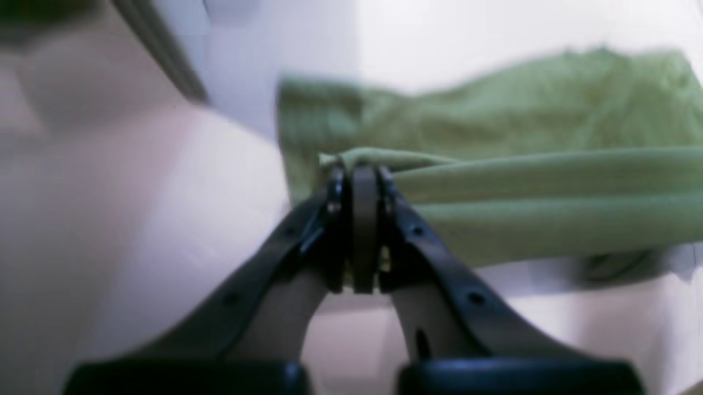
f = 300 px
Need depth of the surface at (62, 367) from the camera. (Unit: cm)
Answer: 27.6 centimeters
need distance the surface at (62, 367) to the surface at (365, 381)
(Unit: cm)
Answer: 29.0 centimeters
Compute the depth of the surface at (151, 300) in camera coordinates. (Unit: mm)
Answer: 293 millimeters
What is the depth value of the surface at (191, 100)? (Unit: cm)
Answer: 32.9 centimeters
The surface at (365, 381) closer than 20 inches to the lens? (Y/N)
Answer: Y
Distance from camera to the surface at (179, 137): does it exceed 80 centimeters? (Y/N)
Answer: N
